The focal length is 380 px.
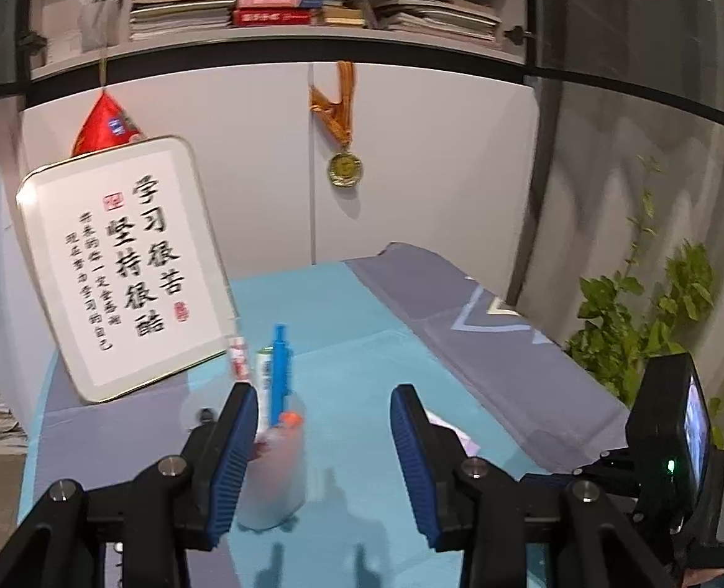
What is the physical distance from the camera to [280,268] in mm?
733

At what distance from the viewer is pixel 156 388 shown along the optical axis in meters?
0.334

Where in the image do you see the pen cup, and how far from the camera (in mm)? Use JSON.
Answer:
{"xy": [276, 475], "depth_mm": 205}

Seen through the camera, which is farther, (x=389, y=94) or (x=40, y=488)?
(x=389, y=94)

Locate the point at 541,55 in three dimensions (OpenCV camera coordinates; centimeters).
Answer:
(42.3, -53.9, 67.5)

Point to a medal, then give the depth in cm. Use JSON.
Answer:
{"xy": [345, 168], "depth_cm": 66.1}

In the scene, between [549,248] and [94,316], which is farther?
[549,248]

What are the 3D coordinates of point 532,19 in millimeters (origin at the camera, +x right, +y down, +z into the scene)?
(406, -623, 641)

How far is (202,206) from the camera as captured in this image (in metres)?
0.369

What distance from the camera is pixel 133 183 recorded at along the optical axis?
32.1 centimetres

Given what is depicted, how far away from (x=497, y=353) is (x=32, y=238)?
50.4cm

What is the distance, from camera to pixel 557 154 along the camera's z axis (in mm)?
828

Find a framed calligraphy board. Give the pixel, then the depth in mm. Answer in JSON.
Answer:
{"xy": [128, 265], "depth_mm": 321}

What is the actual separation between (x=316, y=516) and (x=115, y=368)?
9.35 inches

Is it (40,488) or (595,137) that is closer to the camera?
(40,488)

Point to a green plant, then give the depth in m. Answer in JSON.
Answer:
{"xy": [644, 314], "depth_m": 0.621}

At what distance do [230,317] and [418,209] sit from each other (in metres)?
0.511

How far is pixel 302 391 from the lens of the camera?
0.352m

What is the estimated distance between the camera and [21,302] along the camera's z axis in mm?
491

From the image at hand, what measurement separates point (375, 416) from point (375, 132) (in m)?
0.525

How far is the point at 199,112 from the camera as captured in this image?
1.738ft
